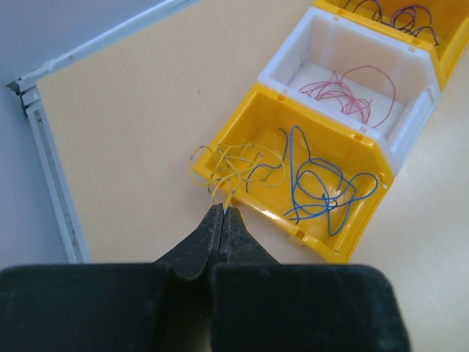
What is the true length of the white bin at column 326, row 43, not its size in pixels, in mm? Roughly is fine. It's 181 millimeters long.
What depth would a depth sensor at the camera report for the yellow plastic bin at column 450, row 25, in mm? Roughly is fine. That's 367 millimeters.
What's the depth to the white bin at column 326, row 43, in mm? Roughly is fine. I'd estimate 351 millimeters.
